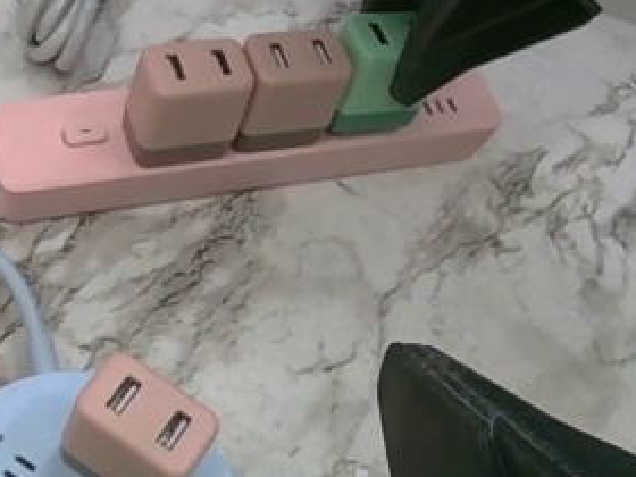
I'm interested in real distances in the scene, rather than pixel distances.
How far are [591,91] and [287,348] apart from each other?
23.3cm

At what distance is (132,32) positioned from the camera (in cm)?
45.8

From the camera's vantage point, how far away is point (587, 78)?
537 mm

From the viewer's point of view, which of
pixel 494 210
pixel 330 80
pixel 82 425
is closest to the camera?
pixel 82 425

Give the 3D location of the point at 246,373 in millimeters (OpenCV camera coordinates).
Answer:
(-29, 53, 385)

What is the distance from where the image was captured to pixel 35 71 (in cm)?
42.8

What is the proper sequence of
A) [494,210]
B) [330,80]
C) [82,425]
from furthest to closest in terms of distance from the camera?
[494,210] → [330,80] → [82,425]

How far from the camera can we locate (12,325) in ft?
1.188

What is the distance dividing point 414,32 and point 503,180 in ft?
0.412

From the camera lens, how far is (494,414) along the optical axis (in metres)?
0.116

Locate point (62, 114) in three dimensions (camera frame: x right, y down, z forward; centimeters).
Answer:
(-10.3, -5.0, 38.7)

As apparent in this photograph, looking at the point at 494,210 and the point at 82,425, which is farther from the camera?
the point at 494,210

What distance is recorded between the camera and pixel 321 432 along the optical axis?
383 mm

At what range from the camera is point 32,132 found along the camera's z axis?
378 mm

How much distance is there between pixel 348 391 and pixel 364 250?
0.220 feet

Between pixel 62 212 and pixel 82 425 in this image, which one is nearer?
pixel 82 425

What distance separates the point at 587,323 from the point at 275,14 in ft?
0.672

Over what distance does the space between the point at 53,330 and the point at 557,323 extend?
217mm

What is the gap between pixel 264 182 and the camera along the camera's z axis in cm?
42.8

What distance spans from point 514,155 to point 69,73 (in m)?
0.214

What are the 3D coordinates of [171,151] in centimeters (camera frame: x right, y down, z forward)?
(-5.8, -3.4, 38.1)

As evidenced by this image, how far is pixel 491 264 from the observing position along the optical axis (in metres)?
0.453
